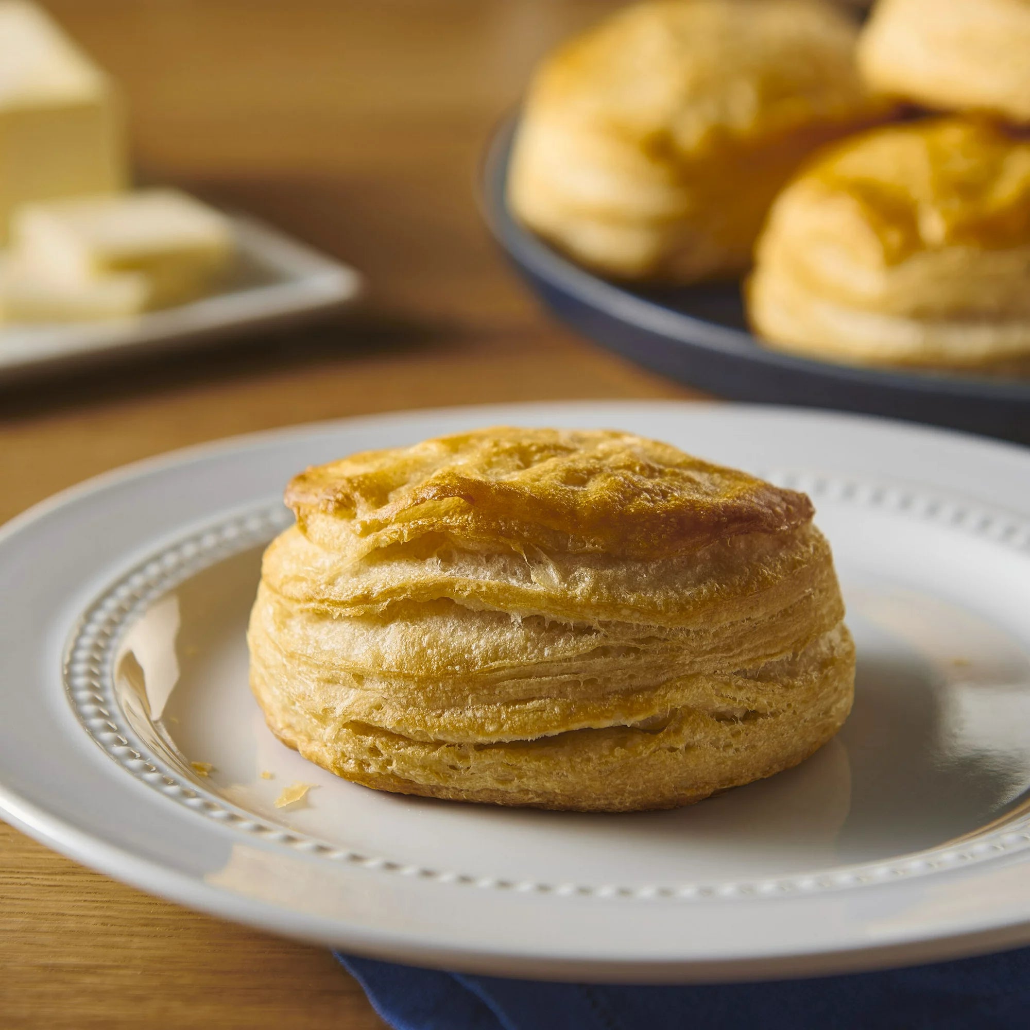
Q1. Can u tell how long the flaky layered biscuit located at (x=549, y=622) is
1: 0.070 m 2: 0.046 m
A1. 1

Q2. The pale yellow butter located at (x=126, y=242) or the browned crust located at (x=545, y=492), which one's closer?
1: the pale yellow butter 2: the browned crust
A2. 2

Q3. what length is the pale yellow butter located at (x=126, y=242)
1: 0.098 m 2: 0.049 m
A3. 2

